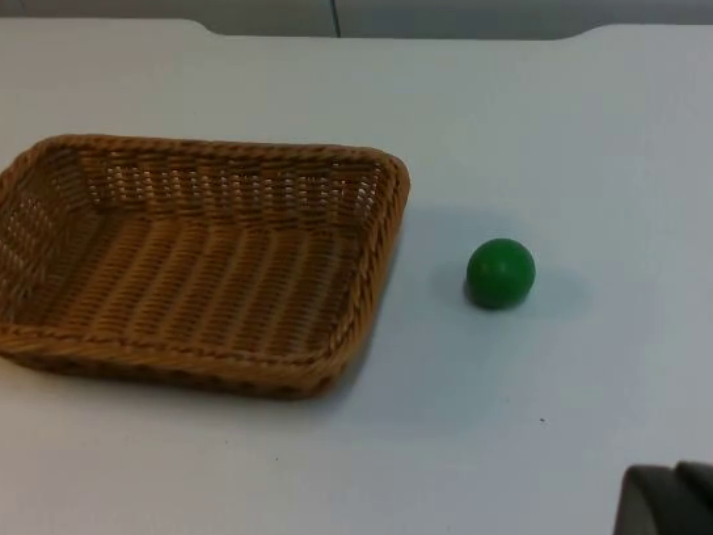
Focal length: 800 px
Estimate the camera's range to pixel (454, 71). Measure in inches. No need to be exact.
28
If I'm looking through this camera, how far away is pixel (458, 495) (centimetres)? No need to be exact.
43
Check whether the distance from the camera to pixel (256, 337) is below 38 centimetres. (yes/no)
No
